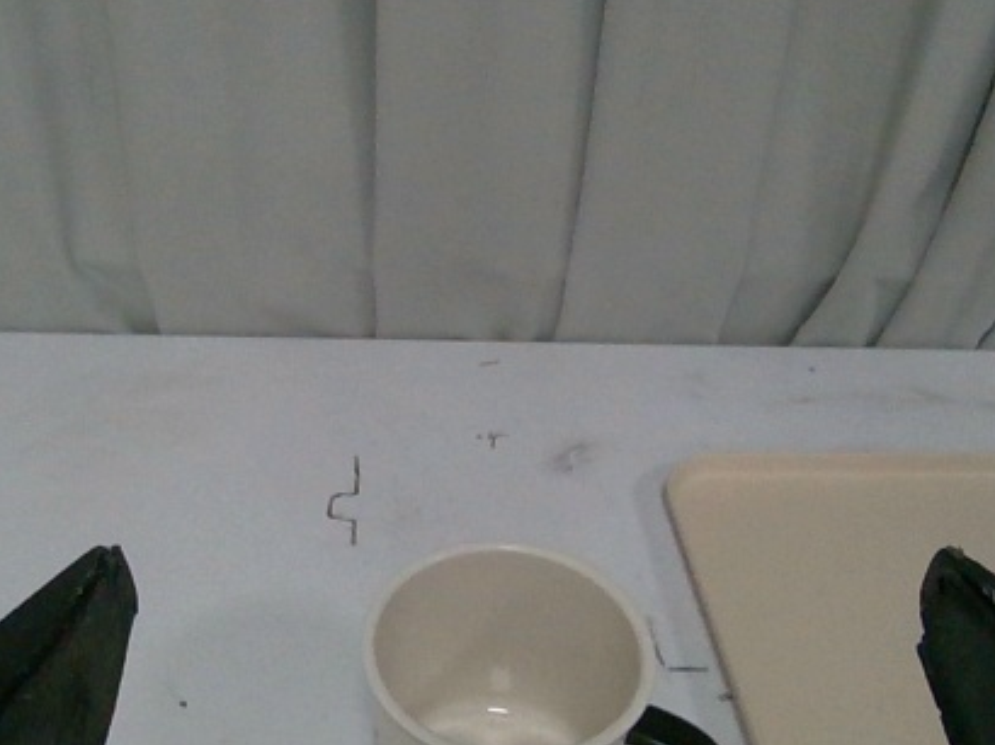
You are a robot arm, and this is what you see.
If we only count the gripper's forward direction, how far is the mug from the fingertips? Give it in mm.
191
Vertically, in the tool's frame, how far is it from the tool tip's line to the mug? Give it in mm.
down by 224
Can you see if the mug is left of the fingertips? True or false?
False
